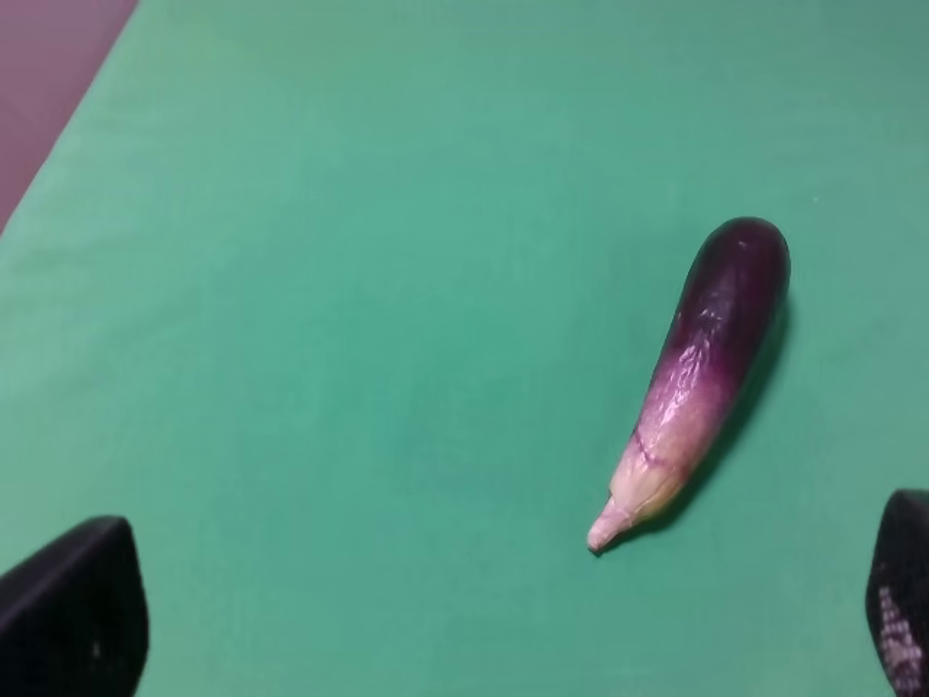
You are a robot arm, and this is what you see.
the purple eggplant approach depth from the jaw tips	222 millimeters
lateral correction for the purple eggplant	right
